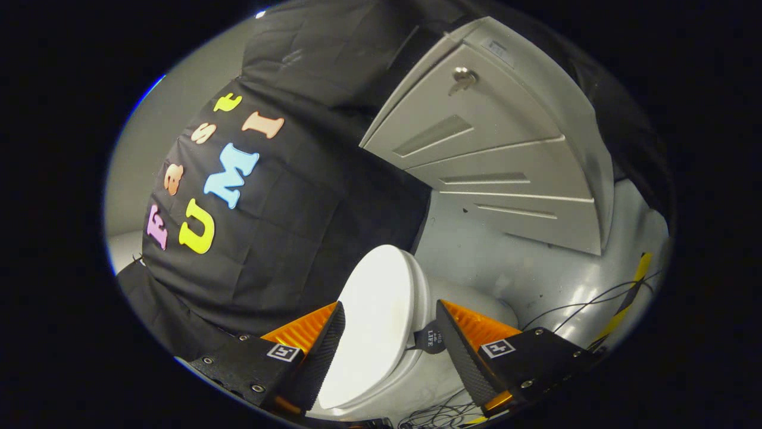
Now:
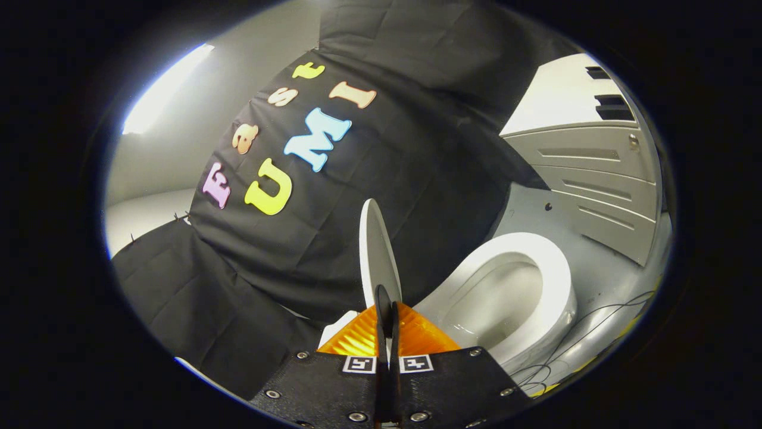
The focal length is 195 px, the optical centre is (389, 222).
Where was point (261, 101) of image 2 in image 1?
[186, 139]
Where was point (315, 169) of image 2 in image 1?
[231, 206]
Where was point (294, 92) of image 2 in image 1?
[213, 127]
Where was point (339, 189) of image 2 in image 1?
[253, 224]
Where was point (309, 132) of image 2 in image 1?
[223, 169]
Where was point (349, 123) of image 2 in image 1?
[257, 155]
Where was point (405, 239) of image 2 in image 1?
[323, 264]
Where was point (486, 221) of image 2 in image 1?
[407, 235]
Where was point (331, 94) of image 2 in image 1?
[244, 126]
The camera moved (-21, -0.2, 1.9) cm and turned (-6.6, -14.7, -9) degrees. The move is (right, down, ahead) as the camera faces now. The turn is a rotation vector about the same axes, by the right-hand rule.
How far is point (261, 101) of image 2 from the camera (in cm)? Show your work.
In image 1: (186, 139)
Lens distortion: too large to triangulate
Depth ≈ 88.1 cm
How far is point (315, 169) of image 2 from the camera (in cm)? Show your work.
In image 1: (231, 206)
Lens distortion: too large to triangulate
Depth ≈ 98.7 cm
